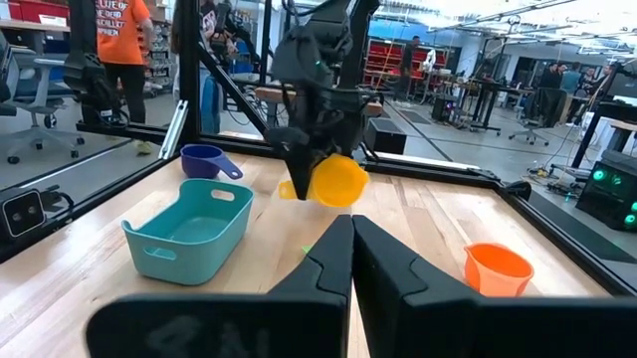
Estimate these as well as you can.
The yellow measuring cup at (336,179) lies roughly 38.1 cm from the fingertips.
